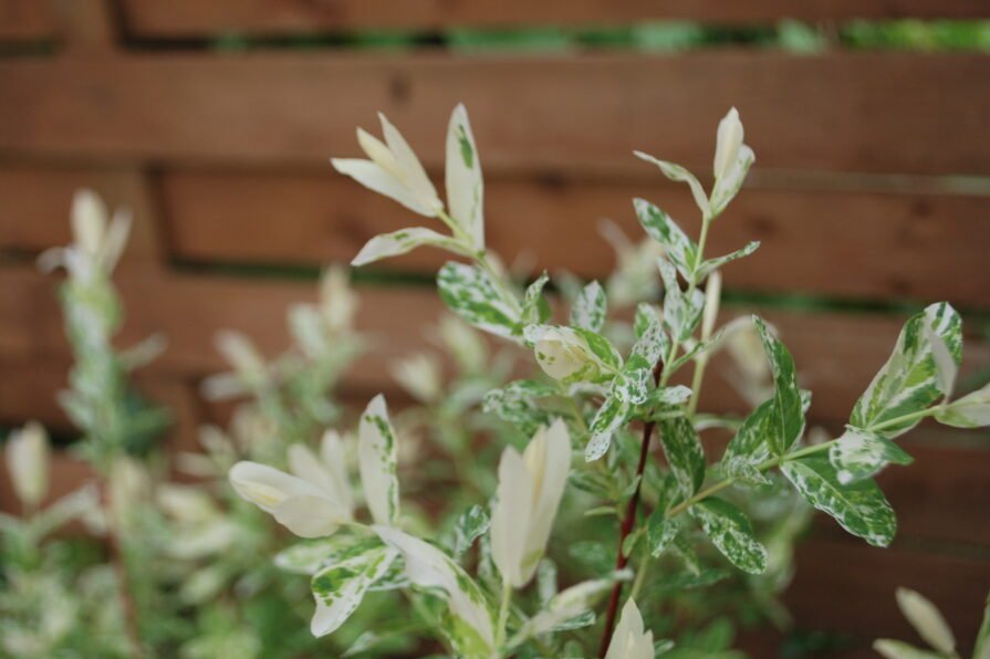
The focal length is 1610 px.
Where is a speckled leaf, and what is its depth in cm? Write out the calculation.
Position in the image: (464, 178)
Edges: (457, 105), (475, 249)
Size in the image = √((475 - 457)² + (249 - 105)²) = 145 px
Physical size ≈ 3.8 cm
Distance from the camera = focal length · physical size / size in the image = 1610 · 3.8 / 145 = 42.2 cm
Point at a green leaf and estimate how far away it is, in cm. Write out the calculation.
Position in the image: (784, 393)
Edges: (761, 318), (790, 450)
Size in the image = √((790 - 761)² + (450 - 318)²) = 135 px
Physical size ≈ 3.2 cm
Distance from the camera = focal length · physical size / size in the image = 1610 · 3.2 / 135 = 38.2 cm
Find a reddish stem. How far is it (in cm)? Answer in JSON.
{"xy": [619, 566], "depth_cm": 40.8}
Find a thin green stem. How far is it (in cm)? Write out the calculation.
Position in the image: (801, 453)
Edges: (665, 516), (946, 404)
Size in the image = √((946 - 665)² + (516 - 404)²) = 302 px
Physical size ≈ 7.4 cm
Distance from the camera = focal length · physical size / size in the image = 1610 · 7.4 / 302 = 39.5 cm
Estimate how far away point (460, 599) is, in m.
0.35
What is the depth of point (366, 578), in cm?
38.5
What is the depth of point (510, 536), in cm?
35.7
